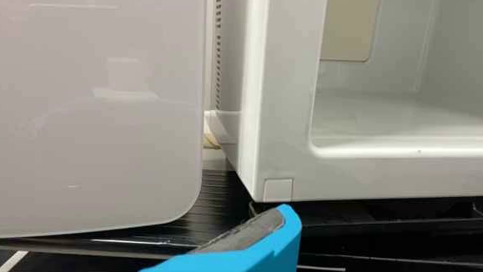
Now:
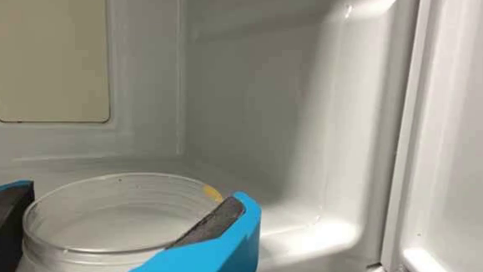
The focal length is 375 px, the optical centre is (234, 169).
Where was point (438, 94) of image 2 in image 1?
out of view
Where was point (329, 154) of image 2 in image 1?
out of view
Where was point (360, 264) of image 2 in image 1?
out of view
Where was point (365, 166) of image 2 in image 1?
out of view
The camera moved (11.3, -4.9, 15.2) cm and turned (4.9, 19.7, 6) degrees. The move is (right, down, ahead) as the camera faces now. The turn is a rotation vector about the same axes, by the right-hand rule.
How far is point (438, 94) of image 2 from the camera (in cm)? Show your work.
Match in image 1: out of view, so can't triangulate
Estimated depth ≈ 17.6 cm
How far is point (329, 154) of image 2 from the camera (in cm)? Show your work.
Match in image 1: out of view, so can't triangulate
Estimated depth ≈ 22.9 cm
